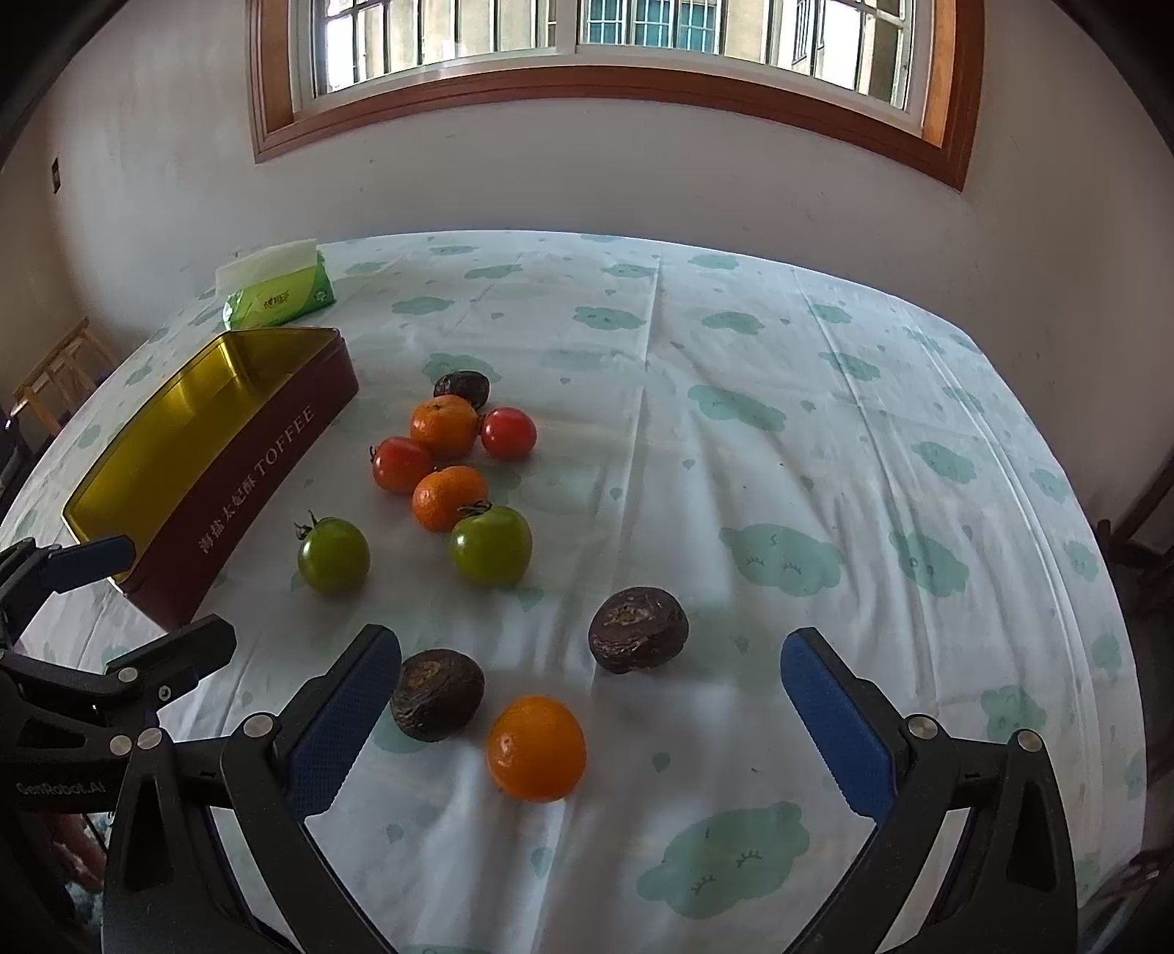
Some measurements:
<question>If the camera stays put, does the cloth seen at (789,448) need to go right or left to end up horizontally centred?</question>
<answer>Left.</answer>
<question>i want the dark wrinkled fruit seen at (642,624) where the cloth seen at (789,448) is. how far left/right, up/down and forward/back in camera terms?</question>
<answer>Right 0.112 m; up 0.081 m; forward 0.109 m.</answer>
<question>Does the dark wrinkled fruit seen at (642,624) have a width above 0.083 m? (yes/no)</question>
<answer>No.</answer>
